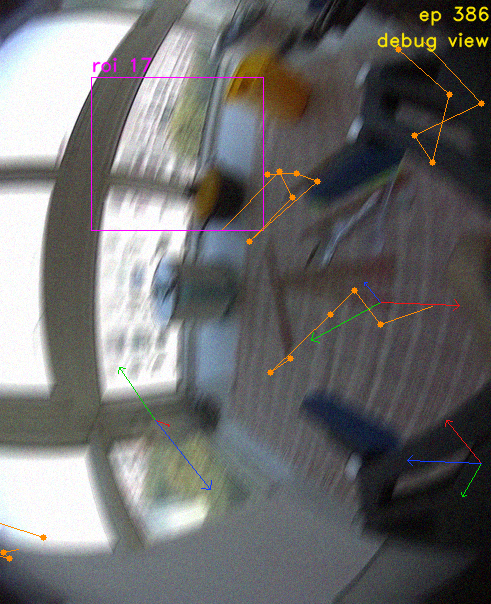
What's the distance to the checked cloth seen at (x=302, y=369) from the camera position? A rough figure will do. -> 411 millimeters
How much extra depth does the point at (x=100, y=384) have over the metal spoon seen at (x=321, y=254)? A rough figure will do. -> 255 millimeters
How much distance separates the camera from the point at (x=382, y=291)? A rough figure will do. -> 293 millimeters
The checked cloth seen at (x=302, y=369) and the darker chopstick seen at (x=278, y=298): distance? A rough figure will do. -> 148 millimeters
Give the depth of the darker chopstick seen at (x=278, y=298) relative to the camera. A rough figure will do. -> 460 millimeters
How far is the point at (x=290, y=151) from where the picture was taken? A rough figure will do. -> 423 millimeters
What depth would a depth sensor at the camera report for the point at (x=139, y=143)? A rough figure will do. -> 576 millimeters
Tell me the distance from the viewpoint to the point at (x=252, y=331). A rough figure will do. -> 528 millimeters
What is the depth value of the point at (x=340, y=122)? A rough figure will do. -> 315 millimeters
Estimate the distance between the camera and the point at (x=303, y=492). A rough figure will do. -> 371 millimeters
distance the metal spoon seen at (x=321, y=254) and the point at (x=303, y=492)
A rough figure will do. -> 503 millimeters
